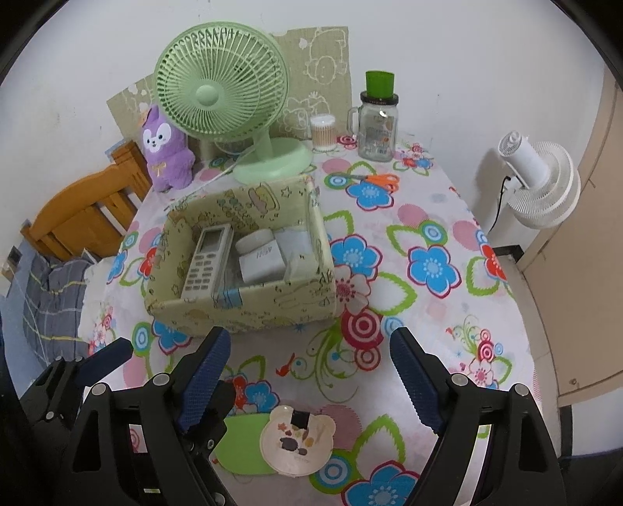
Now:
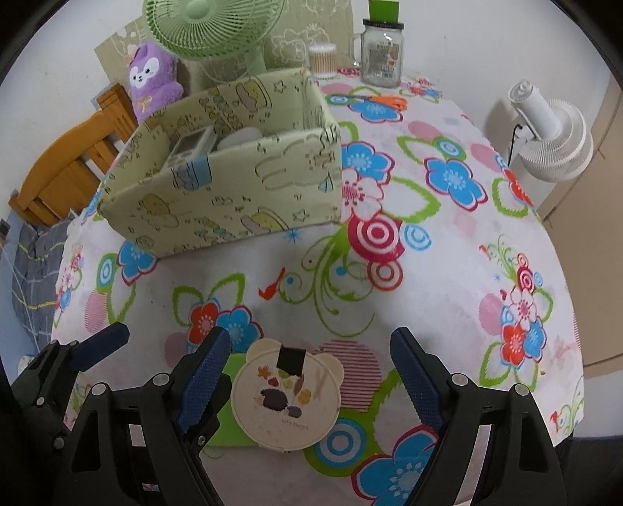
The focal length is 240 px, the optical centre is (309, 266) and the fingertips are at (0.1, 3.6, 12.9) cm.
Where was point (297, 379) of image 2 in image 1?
[304, 431]
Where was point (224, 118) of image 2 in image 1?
[239, 217]
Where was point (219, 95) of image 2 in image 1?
[234, 198]
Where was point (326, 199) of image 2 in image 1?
[324, 309]
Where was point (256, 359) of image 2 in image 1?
[276, 418]
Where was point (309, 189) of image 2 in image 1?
[312, 305]
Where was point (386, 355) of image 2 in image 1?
[365, 415]
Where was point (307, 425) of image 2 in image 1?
[311, 460]
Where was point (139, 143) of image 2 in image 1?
[168, 240]
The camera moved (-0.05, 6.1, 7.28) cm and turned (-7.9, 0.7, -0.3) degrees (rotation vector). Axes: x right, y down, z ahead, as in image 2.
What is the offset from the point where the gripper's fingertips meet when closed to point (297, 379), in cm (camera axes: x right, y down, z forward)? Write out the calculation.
Match in image 1: (304, 431)
Lens distortion: too large to triangulate
Estimated depth ≈ 14.7 cm
Right of the camera ≈ -0.8 cm
Down from the camera ≈ 7.5 cm
Offset = (right, down, depth) − fingertips = (-0.8, 7.5, 14.7) − (0.1, 3.6, 12.9) = (-0.9, 3.9, 1.8) cm
Between the fingers? no
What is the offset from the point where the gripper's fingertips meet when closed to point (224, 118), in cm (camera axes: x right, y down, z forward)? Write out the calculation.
Match in image 1: (239, 217)
Lens distortion: too large to triangulate
Estimated depth ≈ 22.7 cm
Right of the camera ≈ -9.8 cm
Down from the camera ≈ -17.1 cm
Offset = (right, down, depth) − fingertips = (-9.8, -17.1, 22.7) − (0.1, 3.6, 12.9) = (-9.9, -20.7, 9.8) cm
Between the fingers? no
